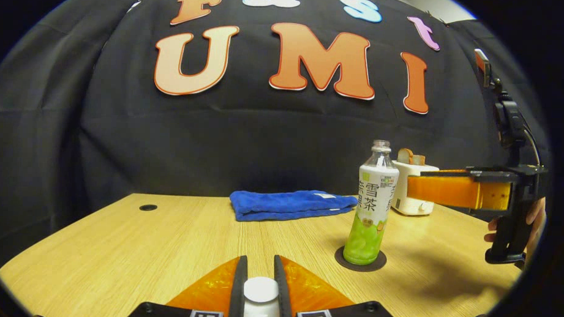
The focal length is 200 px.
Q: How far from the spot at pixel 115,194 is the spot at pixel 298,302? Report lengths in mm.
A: 864 millimeters
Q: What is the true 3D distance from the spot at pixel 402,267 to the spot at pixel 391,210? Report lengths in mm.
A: 337 millimeters
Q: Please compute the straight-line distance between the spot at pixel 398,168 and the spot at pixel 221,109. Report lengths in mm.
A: 608 millimeters
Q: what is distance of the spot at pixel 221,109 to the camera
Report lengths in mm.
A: 605 millimeters
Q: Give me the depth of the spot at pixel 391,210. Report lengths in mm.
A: 553 millimeters
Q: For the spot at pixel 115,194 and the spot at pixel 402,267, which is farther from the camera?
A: the spot at pixel 115,194
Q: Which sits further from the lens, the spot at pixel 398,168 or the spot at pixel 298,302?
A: the spot at pixel 398,168
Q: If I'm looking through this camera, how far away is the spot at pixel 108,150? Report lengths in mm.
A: 548 millimeters
